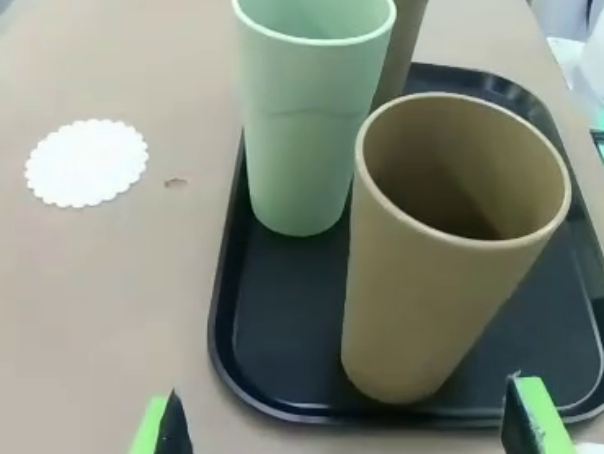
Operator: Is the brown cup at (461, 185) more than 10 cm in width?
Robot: No
